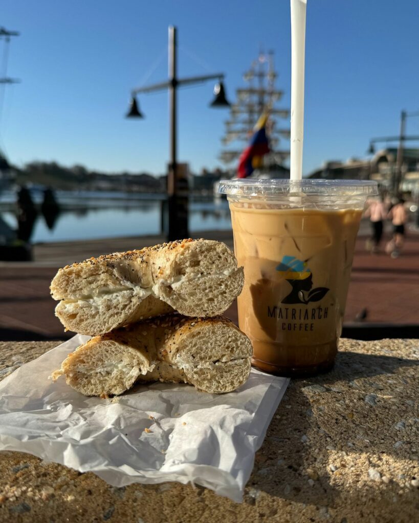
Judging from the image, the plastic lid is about 0.100 metres long.
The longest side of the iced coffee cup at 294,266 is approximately 0.124 metres.
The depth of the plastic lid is 0.427 metres.
